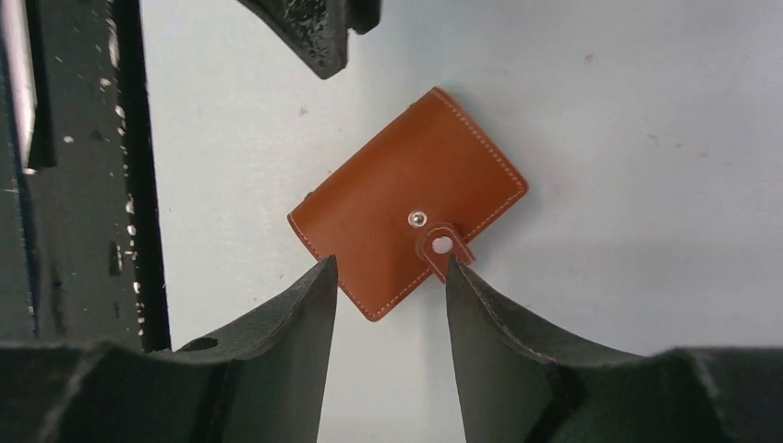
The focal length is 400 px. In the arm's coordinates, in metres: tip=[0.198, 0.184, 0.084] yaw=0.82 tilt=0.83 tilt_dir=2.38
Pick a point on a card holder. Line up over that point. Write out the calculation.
Card holder: at (419, 191)
Where the gripper would land: (390, 247)
Error right in the picture ≈ 0.016 m
Error up in the picture ≈ 0.028 m
Picture right, in the arm's axes = (cos(yaw), sin(yaw)) = (cos(0.82), sin(0.82)) = (0.682, 0.731)
Picture up, in the arm's axes = (-sin(yaw), cos(yaw)) = (-0.731, 0.682)
Move = error right × picture right + error up × picture up = 0.016 × (0.682, 0.731) + 0.028 × (-0.731, 0.682) = (-0.010, 0.031) m
Target = tip + move = (0.198, 0.184) + (-0.010, 0.031) = (0.188, 0.215) m
Distance to move = √((-0.010)² + 0.031²) = 0.033 m
Lined up already (within 0.02 m)? 0.033 ≥ 0.02, so no
